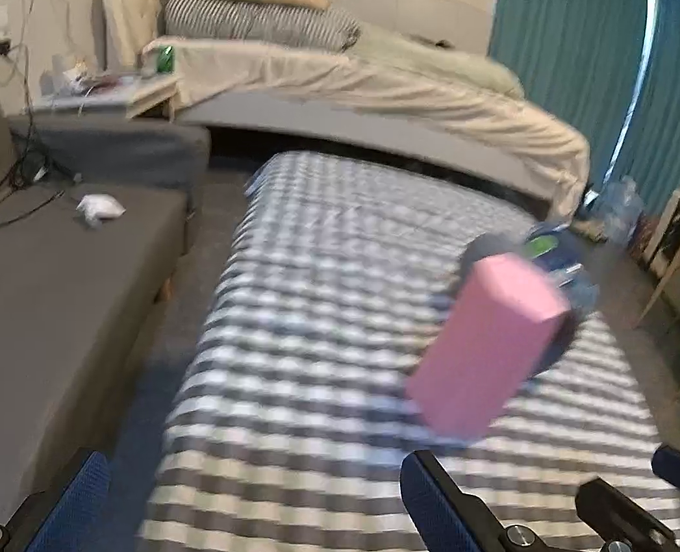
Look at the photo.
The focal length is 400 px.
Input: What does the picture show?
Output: A pink object and some darker items sit on a checkered cloth in a room with a sofa and a bed.
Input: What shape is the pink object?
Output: A tall hexagonal prism
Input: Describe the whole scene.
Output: A surface covered with a checkered cloth fills the middle of a room, with a pink object and some blue and grey items on it. A grey sofa is on the left, and a bed with cream bedding is at the back near teal curtains. Parts of a dark gripper show along the bottom edge.
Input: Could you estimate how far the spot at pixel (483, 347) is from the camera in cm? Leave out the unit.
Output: 18.9
